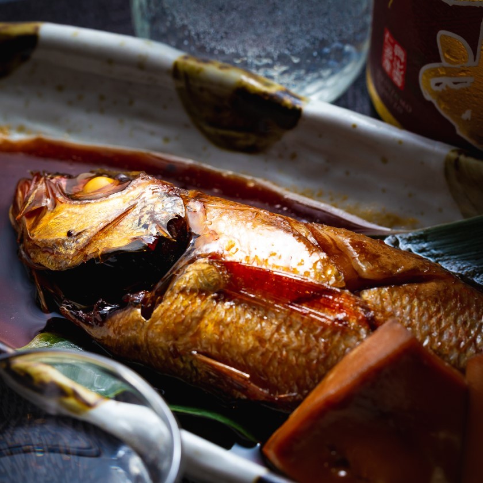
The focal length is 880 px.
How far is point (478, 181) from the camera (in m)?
0.345
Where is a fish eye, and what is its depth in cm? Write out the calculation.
Location: (95, 186)
Edges: (65, 190), (130, 181)
Size in pixels = √((130 - 65)² + (190 - 181)²) = 66 px
Physical size ≈ 2.4 cm
Distance = focal length × physical size / size in pixels = 880 × 2.4 / 66 = 32.0 cm
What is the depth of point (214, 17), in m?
0.412
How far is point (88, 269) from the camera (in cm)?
30.4
